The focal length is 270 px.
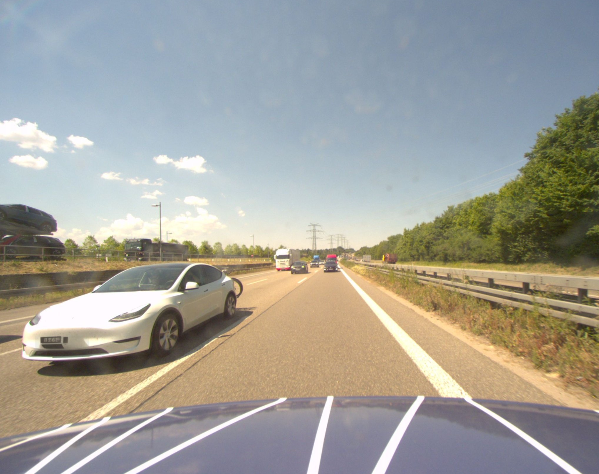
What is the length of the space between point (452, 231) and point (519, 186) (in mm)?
28897

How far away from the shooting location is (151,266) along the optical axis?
26.9m

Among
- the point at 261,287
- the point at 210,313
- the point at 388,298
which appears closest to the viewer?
the point at 210,313

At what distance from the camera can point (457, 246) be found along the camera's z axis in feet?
176

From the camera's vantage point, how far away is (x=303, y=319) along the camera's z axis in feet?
24.6

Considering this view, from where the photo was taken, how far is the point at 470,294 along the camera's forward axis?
694 cm

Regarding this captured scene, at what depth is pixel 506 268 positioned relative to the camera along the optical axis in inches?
1404

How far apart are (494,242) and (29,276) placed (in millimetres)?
52712

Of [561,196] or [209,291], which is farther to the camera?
[561,196]

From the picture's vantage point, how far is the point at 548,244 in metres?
29.5

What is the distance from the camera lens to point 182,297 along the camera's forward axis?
551 centimetres

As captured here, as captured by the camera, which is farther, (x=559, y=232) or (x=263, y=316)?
(x=559, y=232)

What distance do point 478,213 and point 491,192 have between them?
425 cm

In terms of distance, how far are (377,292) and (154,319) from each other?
10179 mm

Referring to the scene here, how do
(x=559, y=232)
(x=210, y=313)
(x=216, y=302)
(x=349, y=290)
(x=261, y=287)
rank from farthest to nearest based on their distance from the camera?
(x=559, y=232) > (x=261, y=287) > (x=349, y=290) > (x=216, y=302) > (x=210, y=313)

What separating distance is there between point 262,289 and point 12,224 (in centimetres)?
1723

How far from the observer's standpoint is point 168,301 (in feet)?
17.1

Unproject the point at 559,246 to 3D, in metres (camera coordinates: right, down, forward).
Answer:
(29.92, 1.01, 27.43)

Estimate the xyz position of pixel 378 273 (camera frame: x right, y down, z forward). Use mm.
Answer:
(6090, 2819, 19543)

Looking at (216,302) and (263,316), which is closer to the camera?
(216,302)

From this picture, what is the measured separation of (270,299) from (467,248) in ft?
167

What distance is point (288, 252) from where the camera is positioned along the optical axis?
4640 centimetres

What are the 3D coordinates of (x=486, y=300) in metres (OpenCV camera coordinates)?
(4.75, 1.60, 6.14)
